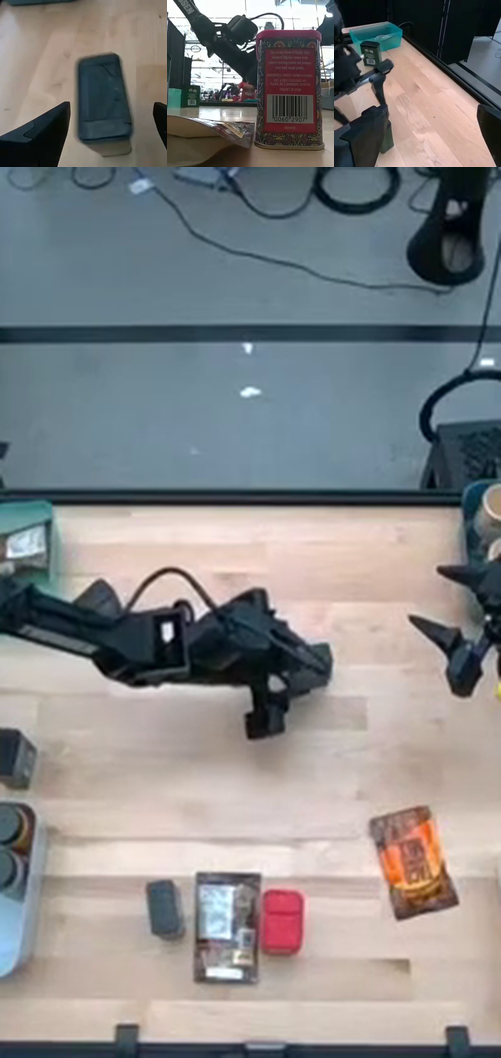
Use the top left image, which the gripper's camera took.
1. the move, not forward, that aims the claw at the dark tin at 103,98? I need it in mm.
7 mm to the left / 19 mm up
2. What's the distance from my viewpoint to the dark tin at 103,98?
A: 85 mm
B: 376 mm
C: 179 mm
A
